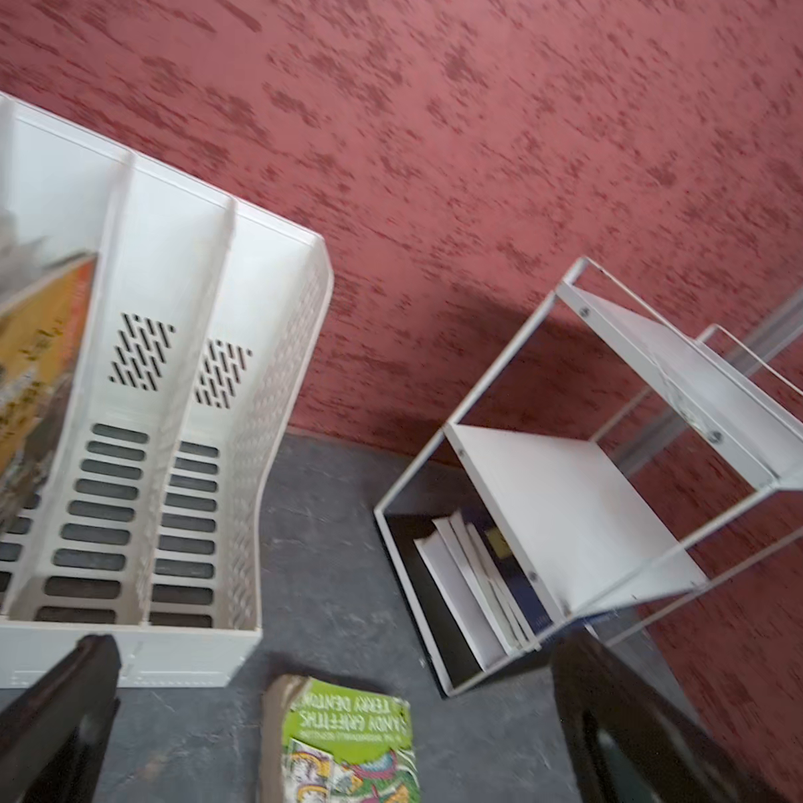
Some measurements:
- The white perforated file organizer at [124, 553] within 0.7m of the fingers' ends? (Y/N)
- Y
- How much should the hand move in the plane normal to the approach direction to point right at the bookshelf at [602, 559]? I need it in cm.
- Right: 26.1cm / down: 24.4cm
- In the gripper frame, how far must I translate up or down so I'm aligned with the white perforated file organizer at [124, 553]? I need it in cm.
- Down: 21.1cm
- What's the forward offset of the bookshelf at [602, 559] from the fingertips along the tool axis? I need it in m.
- Around 0.265m
